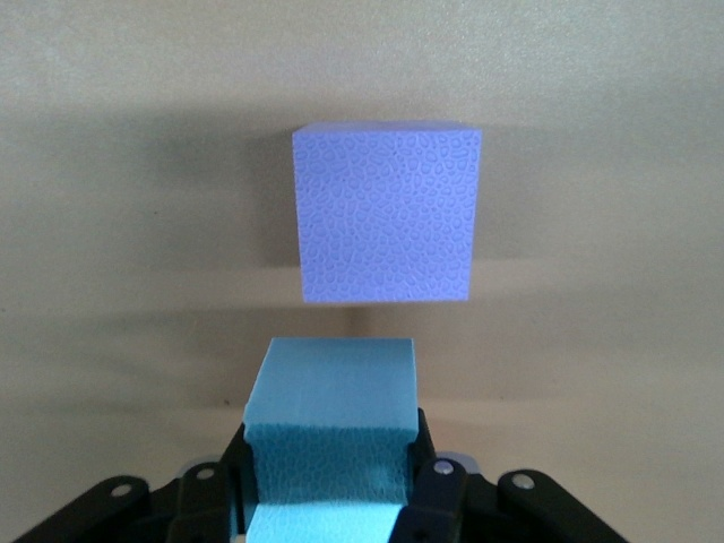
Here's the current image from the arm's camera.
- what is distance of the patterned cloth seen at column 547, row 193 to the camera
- not in frame
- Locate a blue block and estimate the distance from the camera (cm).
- column 332, row 424, 13.0 centimetres
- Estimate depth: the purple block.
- 14.6 centimetres
